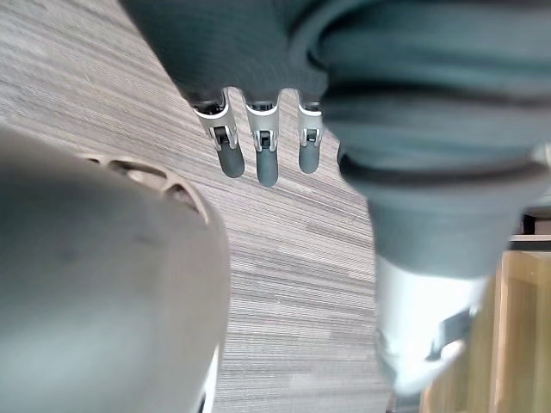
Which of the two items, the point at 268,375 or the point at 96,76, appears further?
the point at 268,375

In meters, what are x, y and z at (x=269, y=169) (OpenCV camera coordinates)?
(-0.009, -0.032, 0.182)

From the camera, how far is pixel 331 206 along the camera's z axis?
2.429 ft

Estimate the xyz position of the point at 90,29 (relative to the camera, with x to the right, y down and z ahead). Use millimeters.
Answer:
(-353, -338, 471)

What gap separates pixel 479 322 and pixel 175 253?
843 mm

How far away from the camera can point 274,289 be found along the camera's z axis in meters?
0.63

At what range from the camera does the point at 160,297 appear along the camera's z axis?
0.08m

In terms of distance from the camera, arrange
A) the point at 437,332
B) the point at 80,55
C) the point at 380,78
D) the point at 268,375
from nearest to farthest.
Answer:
the point at 380,78, the point at 437,332, the point at 80,55, the point at 268,375

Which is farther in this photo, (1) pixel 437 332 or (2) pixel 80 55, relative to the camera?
(2) pixel 80 55

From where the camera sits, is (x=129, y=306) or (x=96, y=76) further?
(x=96, y=76)

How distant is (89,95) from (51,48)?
0.305 ft

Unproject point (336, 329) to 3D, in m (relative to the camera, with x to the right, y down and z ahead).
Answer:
(0.147, 0.321, 0.720)

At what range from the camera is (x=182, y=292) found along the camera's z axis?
101 mm

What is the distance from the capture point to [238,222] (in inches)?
23.38

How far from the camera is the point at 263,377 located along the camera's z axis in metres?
0.60

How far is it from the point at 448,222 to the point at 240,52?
6.5 centimetres

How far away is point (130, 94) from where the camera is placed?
49.6 centimetres

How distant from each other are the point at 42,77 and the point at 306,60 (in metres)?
0.58

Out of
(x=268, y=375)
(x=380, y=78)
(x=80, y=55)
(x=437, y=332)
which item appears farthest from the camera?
(x=268, y=375)

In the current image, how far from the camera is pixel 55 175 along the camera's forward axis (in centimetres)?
7.3

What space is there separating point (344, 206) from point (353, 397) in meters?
0.54

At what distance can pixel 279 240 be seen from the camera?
647 millimetres

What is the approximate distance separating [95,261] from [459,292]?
8.7 centimetres
